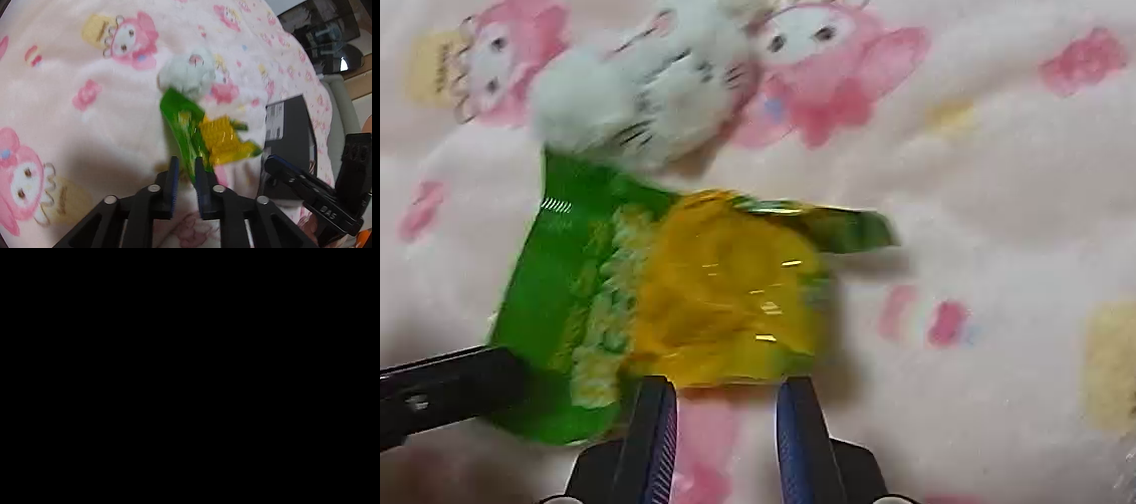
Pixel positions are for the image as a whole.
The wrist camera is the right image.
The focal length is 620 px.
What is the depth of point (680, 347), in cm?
17.8
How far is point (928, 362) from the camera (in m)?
0.168
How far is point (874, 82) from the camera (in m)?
0.213
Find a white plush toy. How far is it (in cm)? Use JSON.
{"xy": [648, 79], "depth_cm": 21.6}
